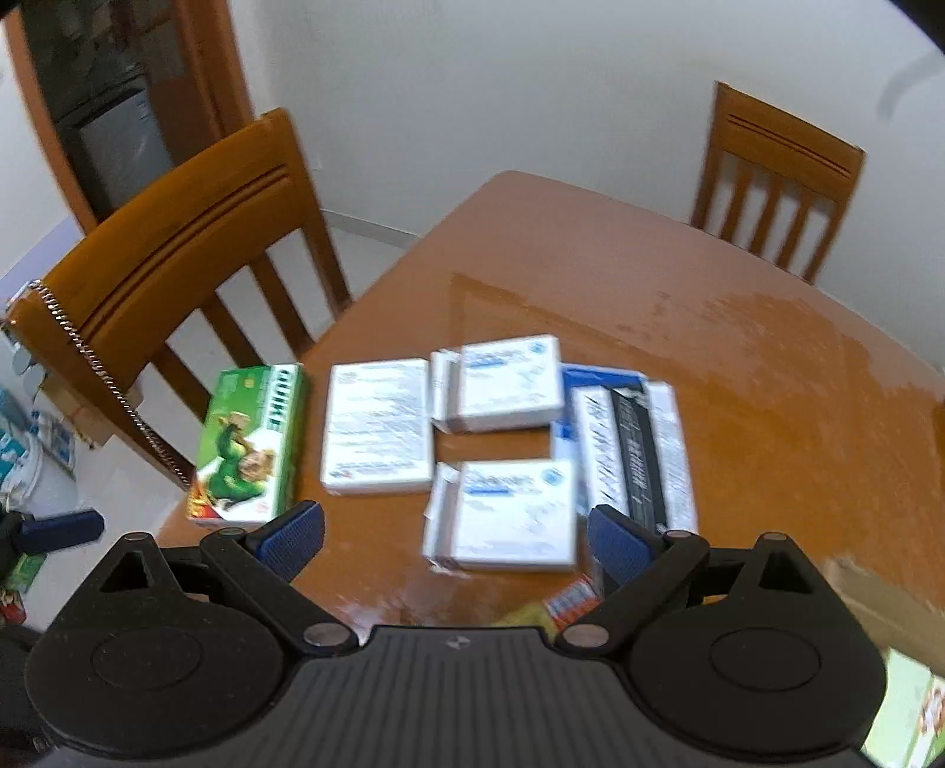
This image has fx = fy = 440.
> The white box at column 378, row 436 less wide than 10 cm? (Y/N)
Y
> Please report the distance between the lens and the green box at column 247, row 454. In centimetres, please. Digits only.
27.7
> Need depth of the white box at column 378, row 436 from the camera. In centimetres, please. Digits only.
28.7
